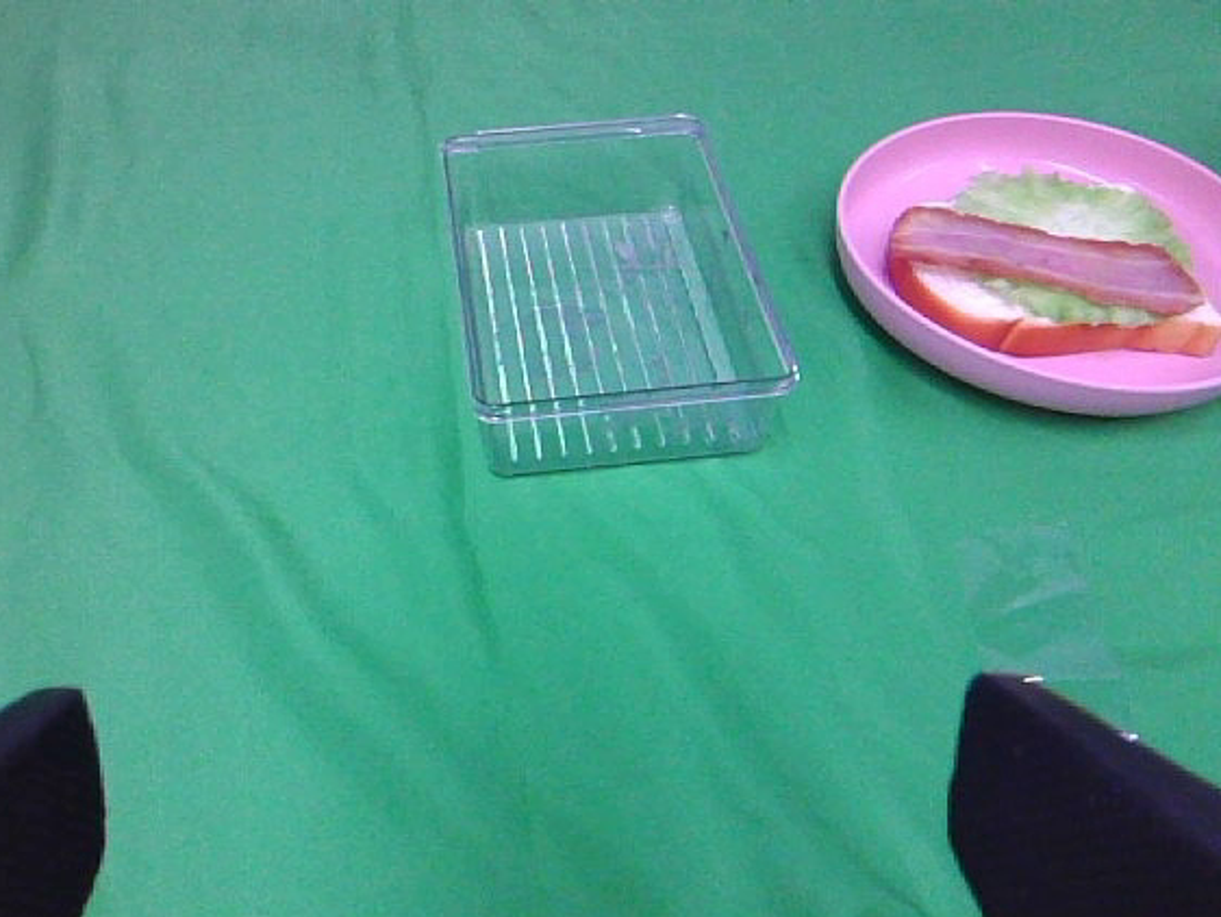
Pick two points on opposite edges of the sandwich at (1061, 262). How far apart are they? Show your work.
Actual size ≈ 14.1 cm
Opposite edges: (887, 262), (1189, 262)
Apparent size = 1189 - 887 = 302 px
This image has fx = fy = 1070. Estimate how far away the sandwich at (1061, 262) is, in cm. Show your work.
Depth = focal length × actual size / apparent size = 1070 × 14.1 / 302 = 50.0 cm
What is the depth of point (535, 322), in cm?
52.4
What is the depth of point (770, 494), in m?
0.456
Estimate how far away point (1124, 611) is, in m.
0.418
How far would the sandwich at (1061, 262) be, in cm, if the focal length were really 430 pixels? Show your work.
Depth = focal length × actual size / apparent size = 430 × 14.1 / 302 = 20.1 cm
